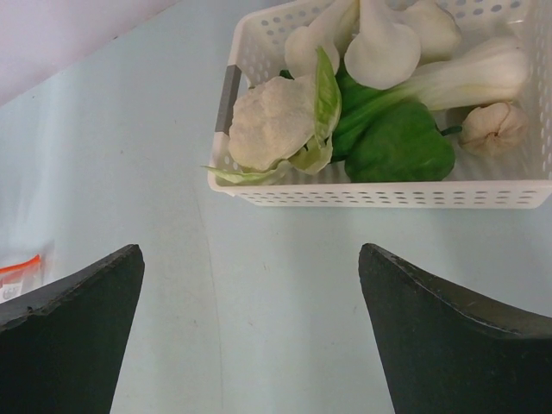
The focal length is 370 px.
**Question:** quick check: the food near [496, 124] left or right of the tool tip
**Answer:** Right.

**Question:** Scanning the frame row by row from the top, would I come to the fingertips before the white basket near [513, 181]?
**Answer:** No.

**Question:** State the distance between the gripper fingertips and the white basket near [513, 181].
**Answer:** 21.4 cm.

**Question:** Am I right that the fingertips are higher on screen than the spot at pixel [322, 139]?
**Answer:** No.

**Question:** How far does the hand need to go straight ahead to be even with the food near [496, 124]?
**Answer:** 15.8 cm.

